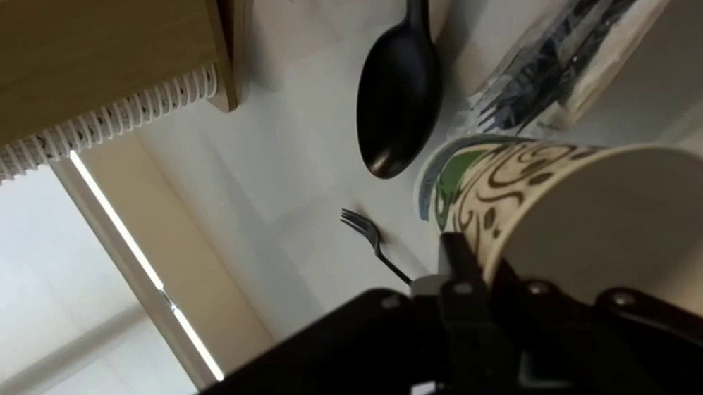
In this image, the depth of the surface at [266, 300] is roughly 87.2 centimetres.
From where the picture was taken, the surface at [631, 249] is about 17.4 centimetres away.
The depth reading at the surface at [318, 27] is 39.0 centimetres.
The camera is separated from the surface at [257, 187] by 65.2 centimetres.
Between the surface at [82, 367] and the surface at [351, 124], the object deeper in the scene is the surface at [82, 367].
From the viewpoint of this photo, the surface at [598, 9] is 20.5 centimetres away.
